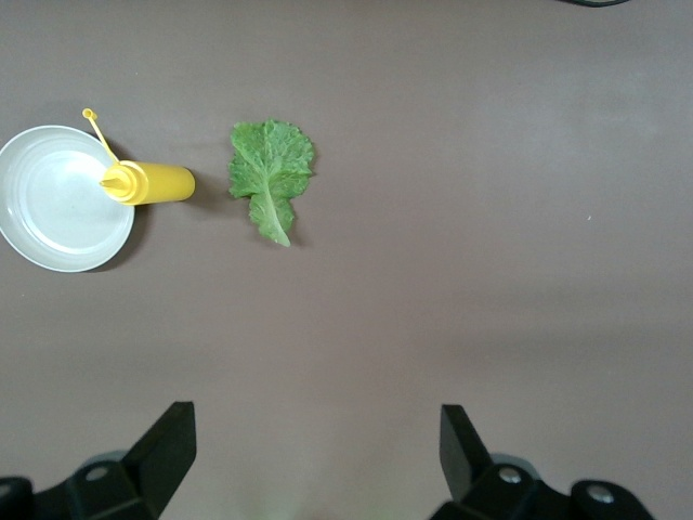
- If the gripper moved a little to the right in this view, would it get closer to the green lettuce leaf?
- No
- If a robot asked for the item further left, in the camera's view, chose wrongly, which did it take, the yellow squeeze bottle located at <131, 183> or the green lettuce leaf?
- The green lettuce leaf
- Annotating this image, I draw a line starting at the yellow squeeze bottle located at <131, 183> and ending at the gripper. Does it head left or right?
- Right
